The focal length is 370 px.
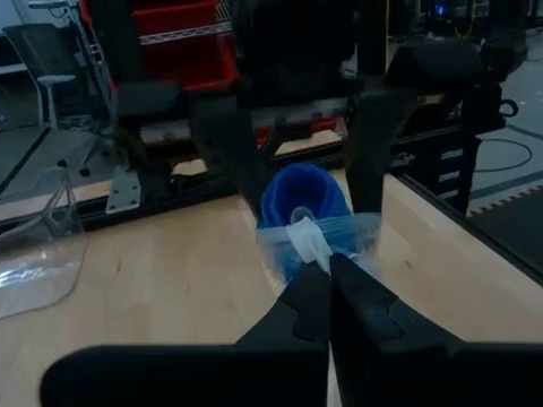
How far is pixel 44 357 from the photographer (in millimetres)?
362

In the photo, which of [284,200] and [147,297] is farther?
[147,297]

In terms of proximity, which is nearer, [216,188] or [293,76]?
[293,76]

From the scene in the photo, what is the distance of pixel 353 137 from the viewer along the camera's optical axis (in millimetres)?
194

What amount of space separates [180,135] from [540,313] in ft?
1.129

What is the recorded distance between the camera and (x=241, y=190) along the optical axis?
0.609ft

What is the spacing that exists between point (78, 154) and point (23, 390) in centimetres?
312.0

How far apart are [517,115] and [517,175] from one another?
3.349 feet

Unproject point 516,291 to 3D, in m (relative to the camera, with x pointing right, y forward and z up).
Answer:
(0.241, 0.342, -0.086)

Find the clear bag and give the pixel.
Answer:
(353,236)

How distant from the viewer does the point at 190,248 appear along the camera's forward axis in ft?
1.591

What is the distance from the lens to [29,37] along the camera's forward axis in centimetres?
268.0

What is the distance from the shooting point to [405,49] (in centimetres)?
18.7

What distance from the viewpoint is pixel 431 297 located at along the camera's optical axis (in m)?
0.352

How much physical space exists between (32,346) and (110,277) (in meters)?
0.104

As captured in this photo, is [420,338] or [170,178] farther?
[170,178]

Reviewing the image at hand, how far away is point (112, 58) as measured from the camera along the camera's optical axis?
45.1 cm

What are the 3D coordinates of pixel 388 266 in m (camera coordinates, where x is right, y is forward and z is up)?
(0.130, 0.400, -0.070)
